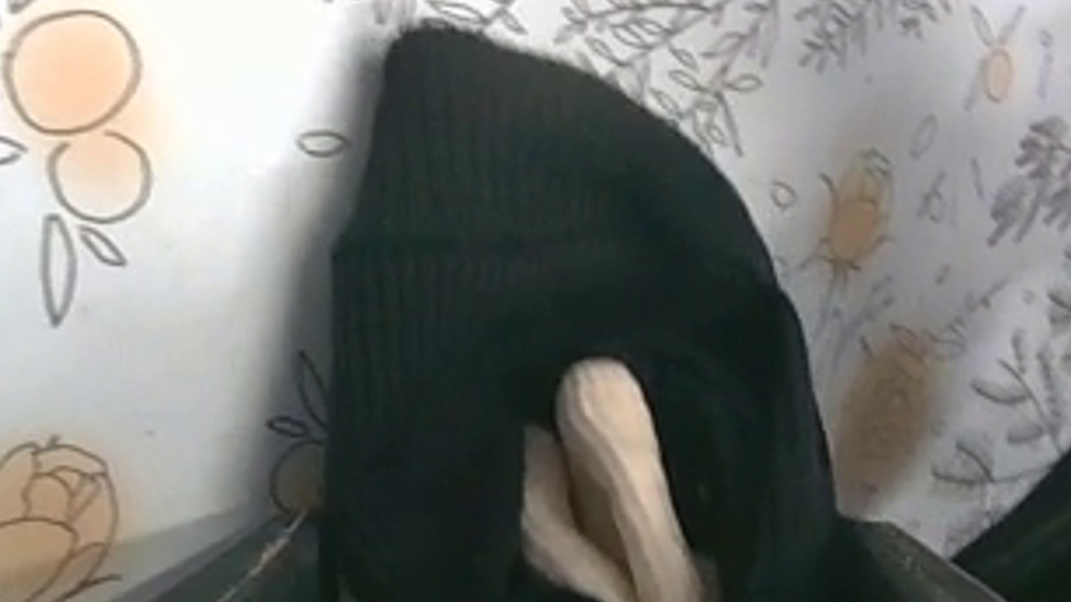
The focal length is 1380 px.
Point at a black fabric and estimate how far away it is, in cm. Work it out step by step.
Location: (537, 232)
Endpoints: (328, 510), (825, 447)
Apparent size = √((825 - 328)² + (510 - 447)²) = 501 px
Physical size ≈ 5.9 cm
Distance from the camera = focal length · physical size / apparent size = 1380 · 5.9 / 501 = 16.3 cm
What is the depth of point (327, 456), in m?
0.148
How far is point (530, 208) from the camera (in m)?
0.154
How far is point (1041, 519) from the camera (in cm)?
18.1
